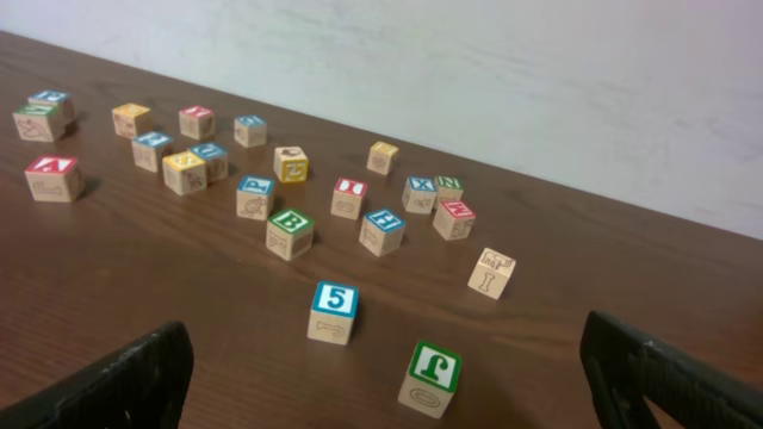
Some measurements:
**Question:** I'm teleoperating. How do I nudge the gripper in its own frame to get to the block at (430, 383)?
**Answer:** 32mm to the right, 120mm down, 98mm forward

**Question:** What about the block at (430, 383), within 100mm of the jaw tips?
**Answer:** No

